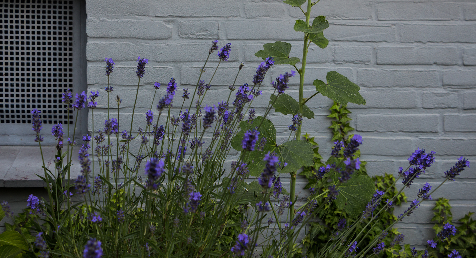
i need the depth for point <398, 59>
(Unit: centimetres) 111.7 cm
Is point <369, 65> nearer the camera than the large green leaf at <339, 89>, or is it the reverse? the large green leaf at <339, 89>
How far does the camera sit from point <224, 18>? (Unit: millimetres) 1073 mm
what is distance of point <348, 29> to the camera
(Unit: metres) 1.104 m
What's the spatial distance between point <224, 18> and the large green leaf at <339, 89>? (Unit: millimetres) 473 mm
